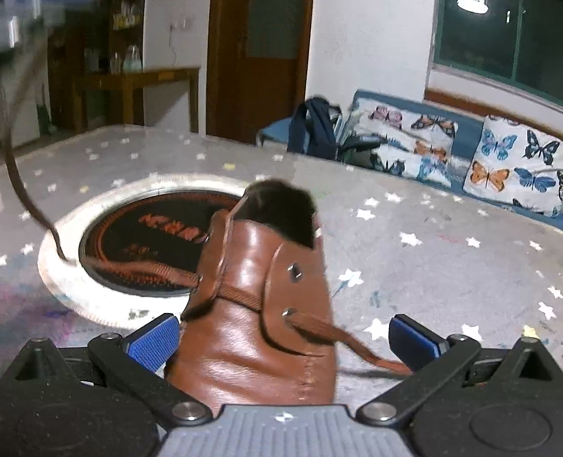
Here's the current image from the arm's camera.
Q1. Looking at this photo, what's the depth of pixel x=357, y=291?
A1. ~28 cm

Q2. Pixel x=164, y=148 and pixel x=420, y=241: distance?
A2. ~51 cm

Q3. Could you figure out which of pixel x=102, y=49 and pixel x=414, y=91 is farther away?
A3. pixel x=102, y=49

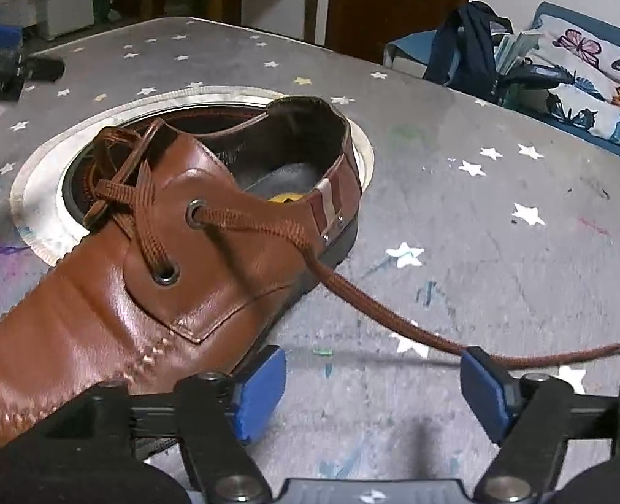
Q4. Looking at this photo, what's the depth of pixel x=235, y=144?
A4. ~25 cm

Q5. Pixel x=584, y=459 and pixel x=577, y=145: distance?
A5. ~38 cm

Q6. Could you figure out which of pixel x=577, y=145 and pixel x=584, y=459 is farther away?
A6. pixel x=577, y=145

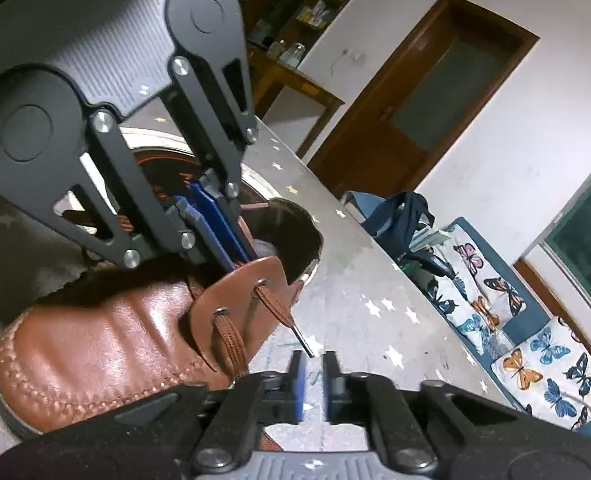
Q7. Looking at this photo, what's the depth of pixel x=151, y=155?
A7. ~38 cm

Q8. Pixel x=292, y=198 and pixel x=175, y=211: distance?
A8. ~40 cm

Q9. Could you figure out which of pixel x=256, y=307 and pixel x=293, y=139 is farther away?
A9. pixel x=293, y=139

